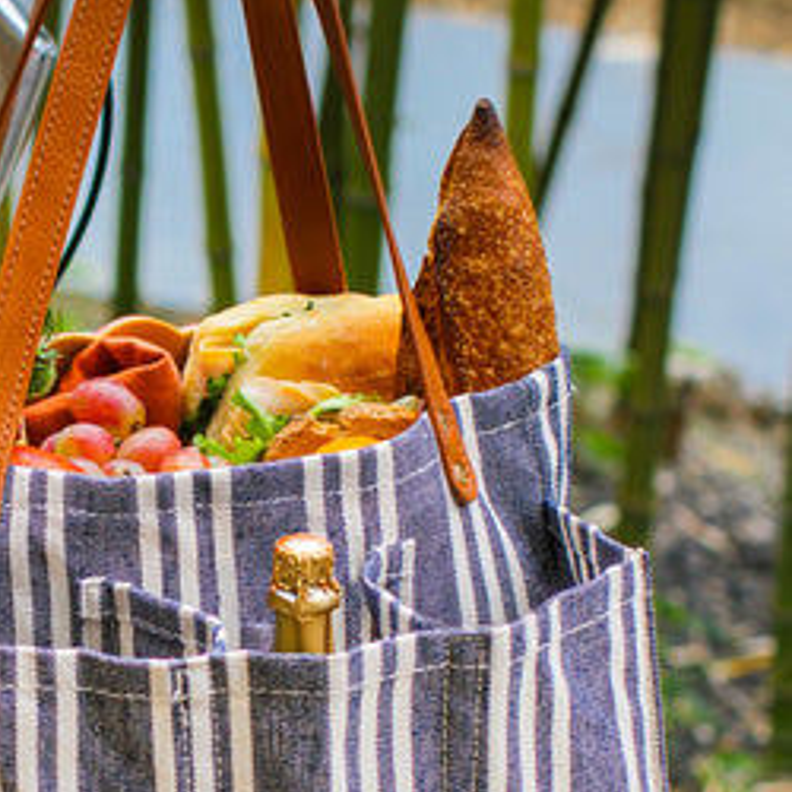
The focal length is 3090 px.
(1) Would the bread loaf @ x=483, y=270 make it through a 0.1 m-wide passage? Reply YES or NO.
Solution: YES
